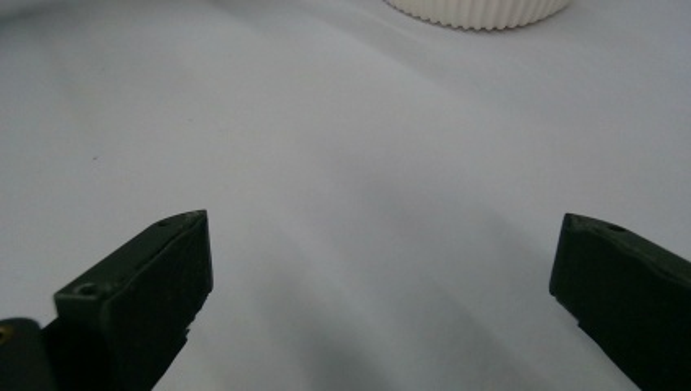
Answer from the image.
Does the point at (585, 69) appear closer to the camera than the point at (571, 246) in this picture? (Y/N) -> N
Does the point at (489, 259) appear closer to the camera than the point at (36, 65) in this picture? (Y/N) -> Y
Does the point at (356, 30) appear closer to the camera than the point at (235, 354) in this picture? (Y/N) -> N
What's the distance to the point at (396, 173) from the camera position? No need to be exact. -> Roughly 162mm
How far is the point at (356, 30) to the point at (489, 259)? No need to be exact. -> Roughly 180mm
